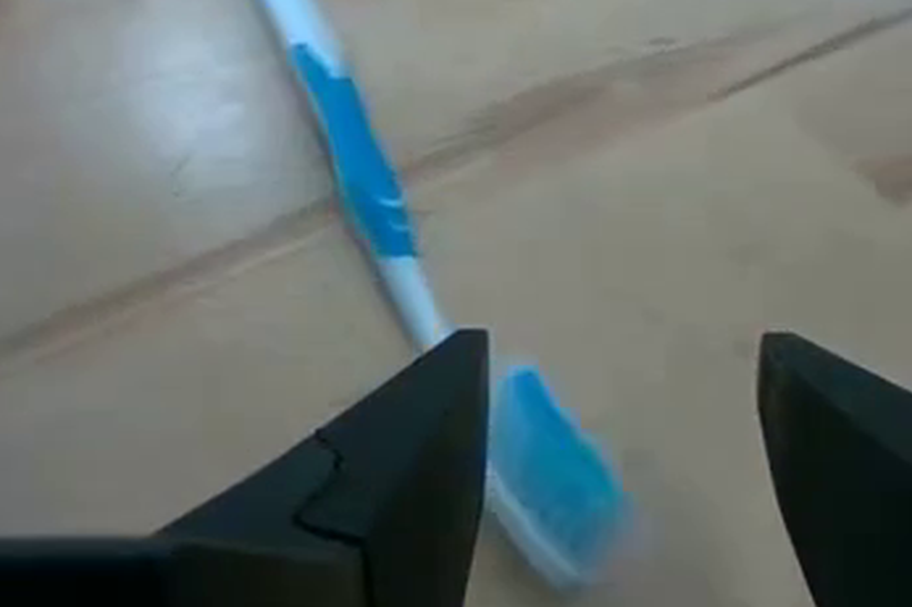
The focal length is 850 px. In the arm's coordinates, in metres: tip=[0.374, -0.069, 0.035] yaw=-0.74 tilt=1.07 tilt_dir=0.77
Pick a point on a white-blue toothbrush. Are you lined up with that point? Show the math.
White-blue toothbrush: pixel (553, 487)
Where the gripper would land if it went straight down: (593, 452)
Offset right in the image ~ -0.006 m
Offset up in the image ~ -0.005 m
Image right, in the arm's axes = (cos(yaw), sin(yaw)) = (cos(-0.74), sin(-0.74)) = (0.738, -0.674)
Image up, in the arm's axes = (-sin(yaw), cos(yaw)) = (0.674, 0.738)
Move = offset right * image right + offset up * image up = -0.006 * (0.738, -0.674) + (-0.005) * (0.674, 0.738) = (-0.008, 0.000) m
Goal = tip + move = (0.374, -0.069) + (-0.008, 0.000) = (0.366, -0.069) m
Length of the move = sqrt((-0.008)**2 + 0.000**2) = 0.008 m
Lined up (within 0.02 m)? 0.008 < 0.02, so yes
